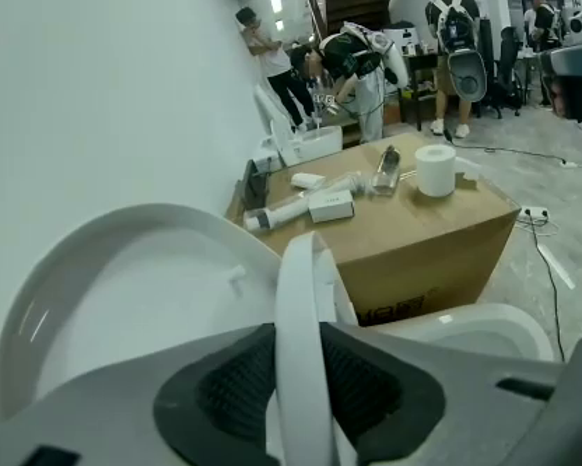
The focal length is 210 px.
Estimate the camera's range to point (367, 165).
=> 68.9 cm
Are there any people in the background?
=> Yes, several people are standing in the background.
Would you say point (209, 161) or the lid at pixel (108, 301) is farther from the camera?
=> point (209, 161)
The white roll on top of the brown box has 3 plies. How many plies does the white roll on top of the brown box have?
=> It has 3 plies.
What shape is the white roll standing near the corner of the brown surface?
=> It is a cylinder.
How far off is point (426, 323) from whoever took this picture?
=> 47.4 cm
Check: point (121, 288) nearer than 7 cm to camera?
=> no
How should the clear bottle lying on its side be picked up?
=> Grip it gently around its middle and keep it from rolling off the edge.
